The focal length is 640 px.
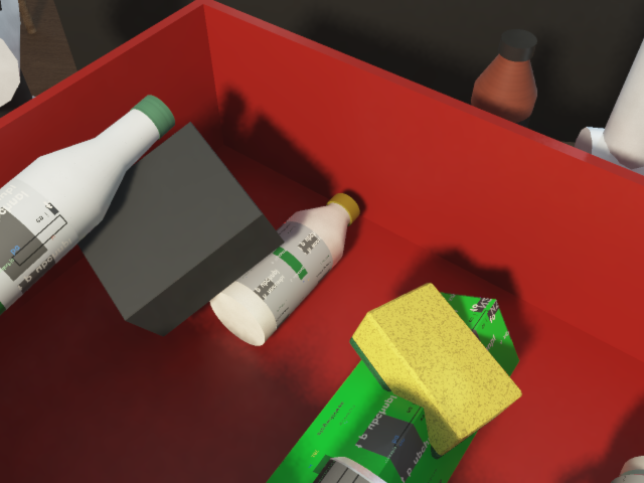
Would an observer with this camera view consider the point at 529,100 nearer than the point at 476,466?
No

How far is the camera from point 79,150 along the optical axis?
442 mm

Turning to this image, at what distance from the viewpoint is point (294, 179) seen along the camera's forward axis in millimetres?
669

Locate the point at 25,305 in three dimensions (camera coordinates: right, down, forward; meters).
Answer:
(-0.263, 0.057, 0.567)

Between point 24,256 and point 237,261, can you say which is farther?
point 237,261

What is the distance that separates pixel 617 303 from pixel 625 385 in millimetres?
69

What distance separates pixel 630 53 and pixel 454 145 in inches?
24.97

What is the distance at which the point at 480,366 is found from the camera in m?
0.426

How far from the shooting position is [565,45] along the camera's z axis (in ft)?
3.226

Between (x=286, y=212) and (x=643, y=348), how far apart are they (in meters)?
0.340

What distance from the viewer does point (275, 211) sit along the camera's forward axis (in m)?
0.642

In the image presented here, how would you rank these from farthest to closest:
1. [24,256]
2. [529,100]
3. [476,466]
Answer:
[529,100] → [476,466] → [24,256]

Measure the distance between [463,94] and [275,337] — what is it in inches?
26.65

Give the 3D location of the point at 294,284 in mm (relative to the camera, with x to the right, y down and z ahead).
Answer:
(-23, 35, 526)

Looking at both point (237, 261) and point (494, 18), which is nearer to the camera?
point (237, 261)

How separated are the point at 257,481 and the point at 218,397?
0.245 ft

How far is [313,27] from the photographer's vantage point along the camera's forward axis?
1009 millimetres

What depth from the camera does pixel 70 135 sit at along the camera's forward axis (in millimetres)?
523

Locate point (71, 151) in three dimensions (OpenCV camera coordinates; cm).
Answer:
(-17.2, -6.2, 44.0)

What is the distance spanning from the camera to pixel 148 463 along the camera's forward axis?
0.475 m

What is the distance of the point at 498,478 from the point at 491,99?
317 millimetres

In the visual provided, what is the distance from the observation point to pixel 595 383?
0.520 meters

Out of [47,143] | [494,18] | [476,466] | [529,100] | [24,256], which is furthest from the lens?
[494,18]
